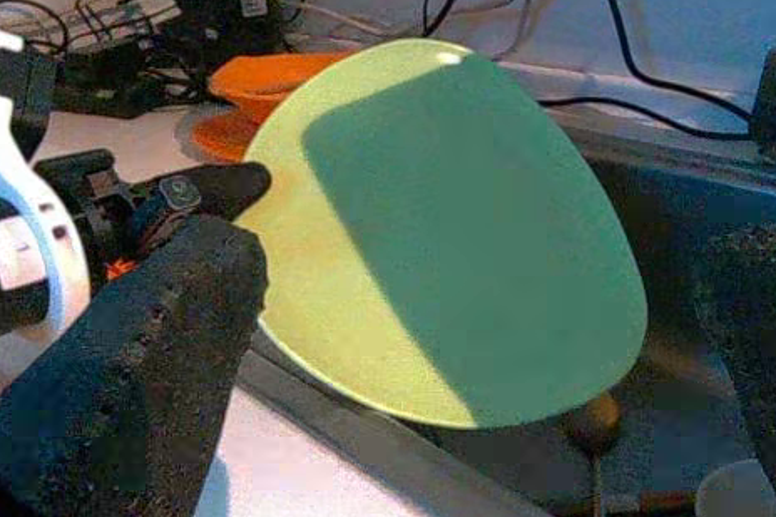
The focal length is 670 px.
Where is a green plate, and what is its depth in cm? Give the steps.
Position in the image: (457, 280)
Opposite edges: (313, 78), (538, 417)
Apparent size = √((538 − 313)² + (417 − 78)²) = 407 px
Actual size ≈ 21.7 cm
Distance from the camera = focal length × actual size ÷ apparent size = 670 × 21.7 ÷ 407 = 35.7 cm
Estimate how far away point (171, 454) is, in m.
0.072
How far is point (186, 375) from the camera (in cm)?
7.5
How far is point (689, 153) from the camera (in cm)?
54.0
